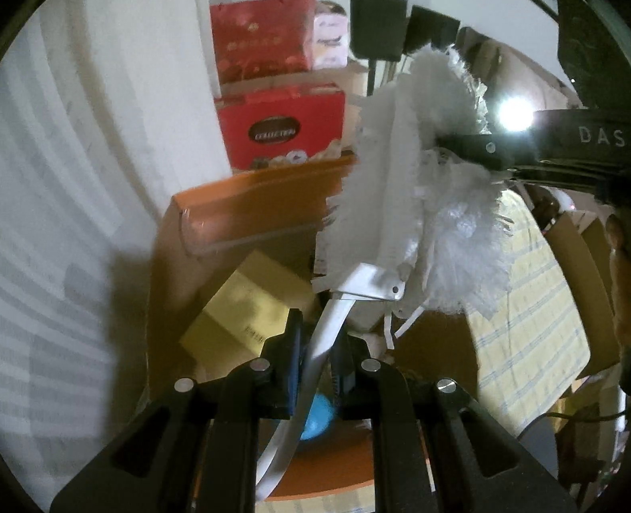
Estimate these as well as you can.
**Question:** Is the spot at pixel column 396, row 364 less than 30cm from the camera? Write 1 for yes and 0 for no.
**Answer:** 1

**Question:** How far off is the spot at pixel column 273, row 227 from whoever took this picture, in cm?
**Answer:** 32.0

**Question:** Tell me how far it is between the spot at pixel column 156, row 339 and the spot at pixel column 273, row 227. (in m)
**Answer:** 0.202

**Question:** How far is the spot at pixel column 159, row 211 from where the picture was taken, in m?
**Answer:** 0.247

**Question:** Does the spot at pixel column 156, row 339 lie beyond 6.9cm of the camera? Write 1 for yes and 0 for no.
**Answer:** 1

